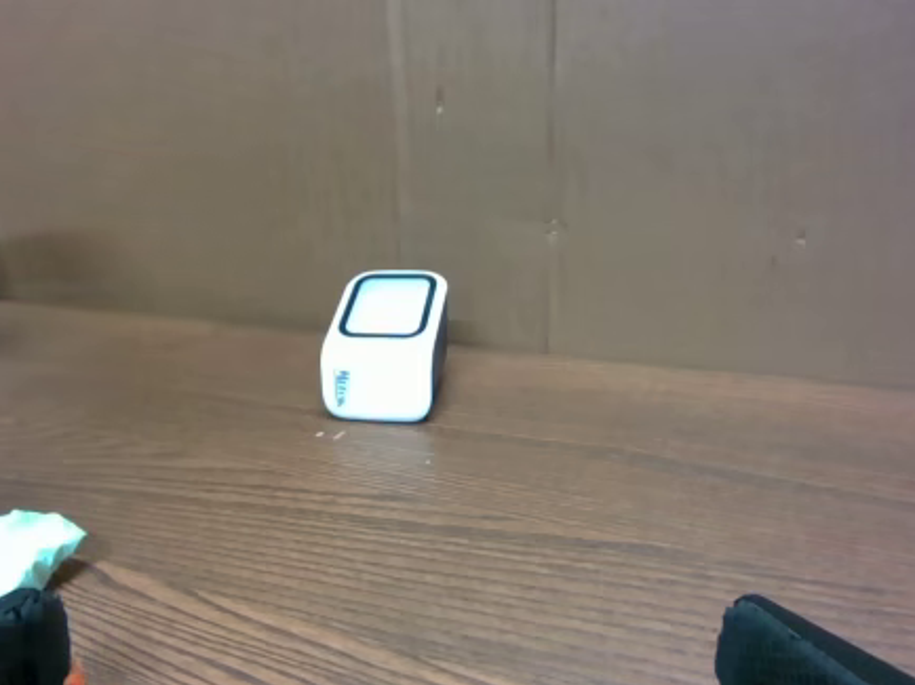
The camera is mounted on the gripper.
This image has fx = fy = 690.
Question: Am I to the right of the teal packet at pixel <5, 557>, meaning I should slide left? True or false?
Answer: True

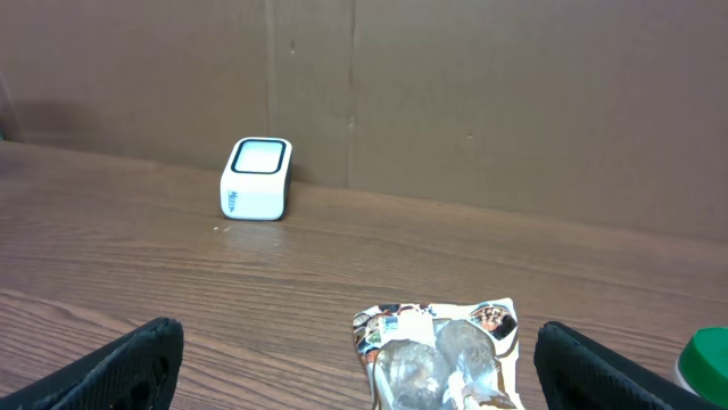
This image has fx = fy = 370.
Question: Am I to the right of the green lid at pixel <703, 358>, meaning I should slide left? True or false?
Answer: False

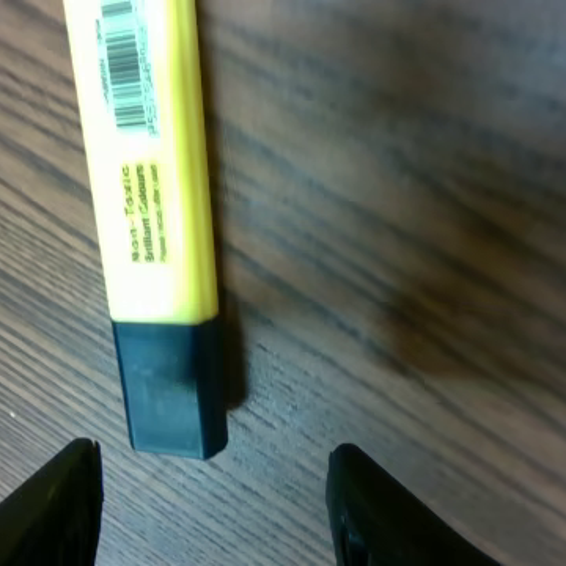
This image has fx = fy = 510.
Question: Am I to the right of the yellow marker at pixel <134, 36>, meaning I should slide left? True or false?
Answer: True

